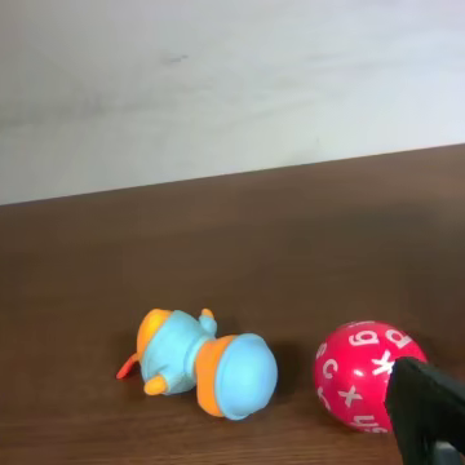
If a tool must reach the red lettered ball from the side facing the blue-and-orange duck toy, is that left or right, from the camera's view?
Left
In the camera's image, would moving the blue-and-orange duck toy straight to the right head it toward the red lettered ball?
Yes
